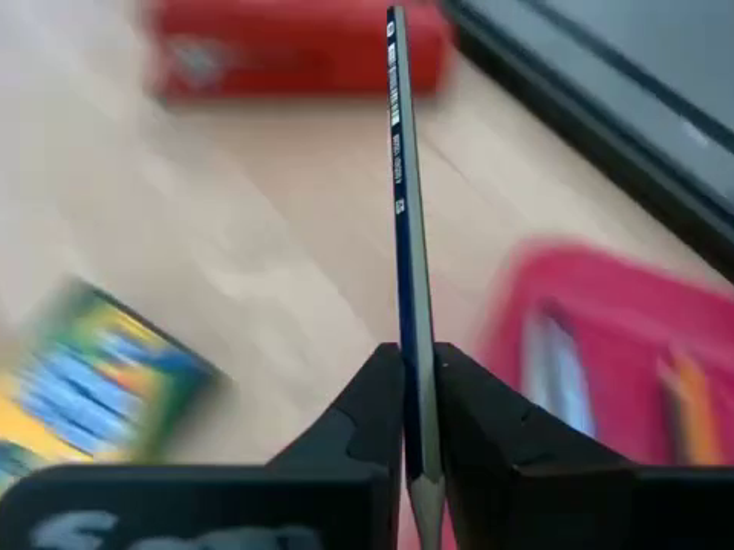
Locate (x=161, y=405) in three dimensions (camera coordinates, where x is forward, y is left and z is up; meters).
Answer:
(0.198, 0.083, -0.053)

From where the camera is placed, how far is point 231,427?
0.710ft

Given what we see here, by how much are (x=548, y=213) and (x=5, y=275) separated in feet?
0.93

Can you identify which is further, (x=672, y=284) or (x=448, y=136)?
(x=448, y=136)

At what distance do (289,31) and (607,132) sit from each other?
17.8cm

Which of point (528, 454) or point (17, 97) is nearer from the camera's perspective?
point (528, 454)

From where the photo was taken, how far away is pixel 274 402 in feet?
0.72

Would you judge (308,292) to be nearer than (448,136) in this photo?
Yes

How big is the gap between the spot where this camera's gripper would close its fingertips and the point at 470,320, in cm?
13.3

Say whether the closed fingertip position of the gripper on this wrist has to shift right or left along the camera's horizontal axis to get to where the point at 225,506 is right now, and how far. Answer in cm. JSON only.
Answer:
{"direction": "left", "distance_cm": 2.0}

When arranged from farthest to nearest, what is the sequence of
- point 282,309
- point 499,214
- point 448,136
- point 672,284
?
point 448,136 > point 499,214 > point 282,309 > point 672,284

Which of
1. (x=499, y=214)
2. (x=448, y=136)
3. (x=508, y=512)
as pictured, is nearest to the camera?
(x=508, y=512)

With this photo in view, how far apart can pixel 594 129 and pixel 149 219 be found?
0.24 m

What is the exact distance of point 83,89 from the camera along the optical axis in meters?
0.31

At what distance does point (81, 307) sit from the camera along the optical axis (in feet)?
0.70

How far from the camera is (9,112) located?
30.0 centimetres

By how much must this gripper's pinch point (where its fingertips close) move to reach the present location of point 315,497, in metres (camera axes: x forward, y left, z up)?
(-0.074, 0.014, 0.003)

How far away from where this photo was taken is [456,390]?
8.1cm

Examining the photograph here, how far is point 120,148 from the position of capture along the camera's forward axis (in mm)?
286

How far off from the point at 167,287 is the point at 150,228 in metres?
0.04

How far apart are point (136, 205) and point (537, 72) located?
0.24 metres

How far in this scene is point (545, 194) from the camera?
26.8 cm

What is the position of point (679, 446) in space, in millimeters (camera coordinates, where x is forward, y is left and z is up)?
(204, -130, -71)

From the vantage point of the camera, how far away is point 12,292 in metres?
0.25

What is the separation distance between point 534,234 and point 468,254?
1.46 inches

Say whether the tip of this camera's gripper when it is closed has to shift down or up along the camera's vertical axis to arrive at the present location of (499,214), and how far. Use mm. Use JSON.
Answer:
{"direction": "up", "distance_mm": 51}

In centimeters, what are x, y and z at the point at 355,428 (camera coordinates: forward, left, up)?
(6.7, 0.2, -2.1)
